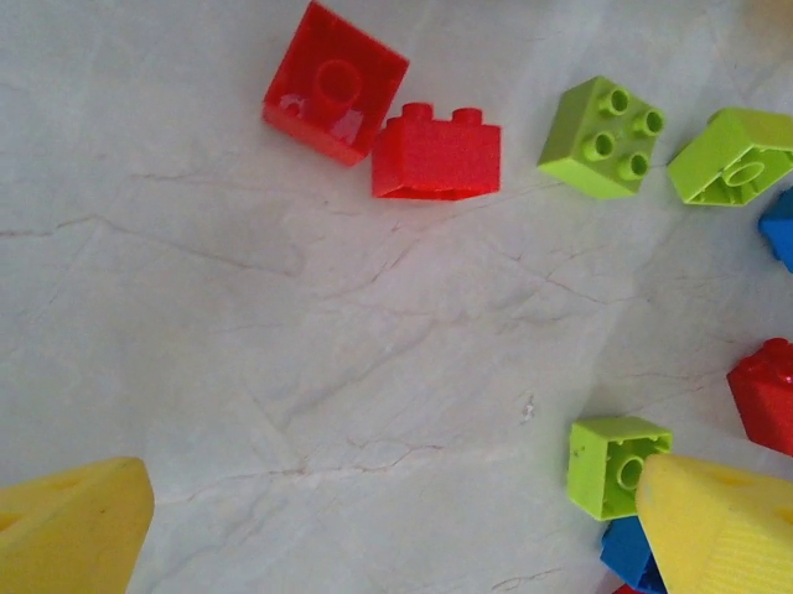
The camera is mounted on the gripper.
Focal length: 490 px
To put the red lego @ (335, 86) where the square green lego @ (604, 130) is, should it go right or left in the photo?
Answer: right
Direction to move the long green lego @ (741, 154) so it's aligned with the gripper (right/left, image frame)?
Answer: left
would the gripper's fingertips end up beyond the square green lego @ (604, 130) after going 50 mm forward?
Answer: no
